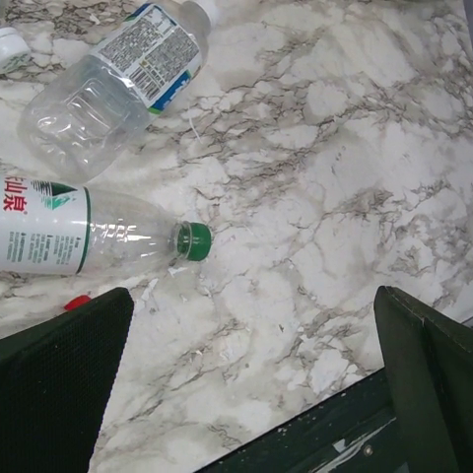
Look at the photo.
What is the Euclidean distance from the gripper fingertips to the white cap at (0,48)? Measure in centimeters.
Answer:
Something like 25.4cm.
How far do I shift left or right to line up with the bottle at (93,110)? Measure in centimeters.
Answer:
It's 11.3cm left.
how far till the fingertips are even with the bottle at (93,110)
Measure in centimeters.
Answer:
Roughly 17.2cm.
